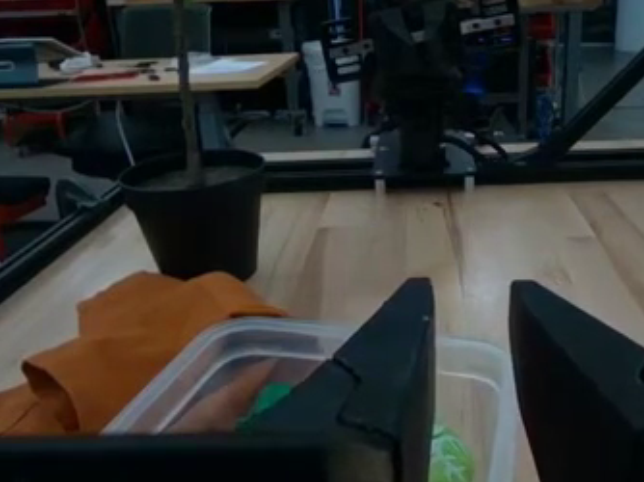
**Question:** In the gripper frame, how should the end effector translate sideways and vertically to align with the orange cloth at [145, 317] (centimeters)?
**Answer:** left by 19.0 cm, then down by 15.3 cm

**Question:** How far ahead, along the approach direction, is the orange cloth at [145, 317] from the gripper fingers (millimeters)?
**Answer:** roughly 264 mm

